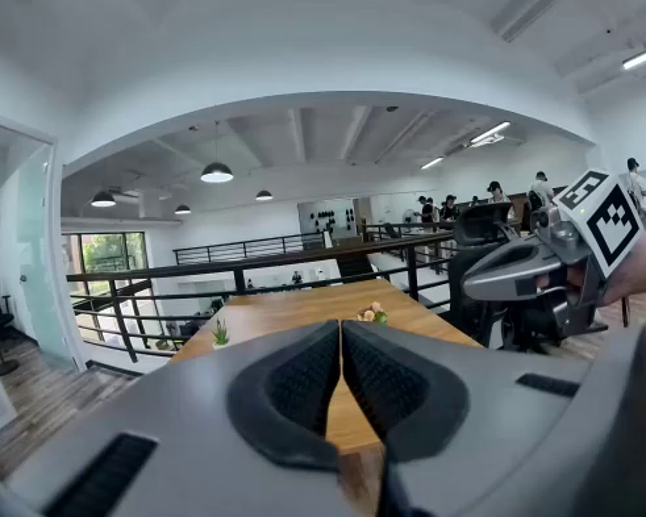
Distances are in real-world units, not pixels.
Operator: Judging from the image, how far is the spot at pixel [341, 70] from the spot at pixel [287, 67]? Reply in plain English.
Robot: approx 42 centimeters
Operator: Judging from the image, how far is the spot at pixel [284, 192] from the spot at pixel [488, 315]? Reply in plain English.
Robot: approx 570 centimeters
Operator: Judging from the image, how far is the spot at pixel [229, 111] from the spot at pixel [403, 172]? Reply in plain English.
Robot: approx 541 centimeters
Operator: Is the spot at pixel [204, 205] more distant from the camera than 300 centimeters?
Robot: Yep
Operator: Could you estimate how far the spot at pixel [284, 192] is from the camera? Reply in plain English.
Robot: I'd estimate 562 centimeters.
Operator: Tell which is farther away: the spot at pixel [488, 315] or the spot at pixel [341, 70]. Reply in plain English.
Robot: The spot at pixel [341, 70] is more distant.
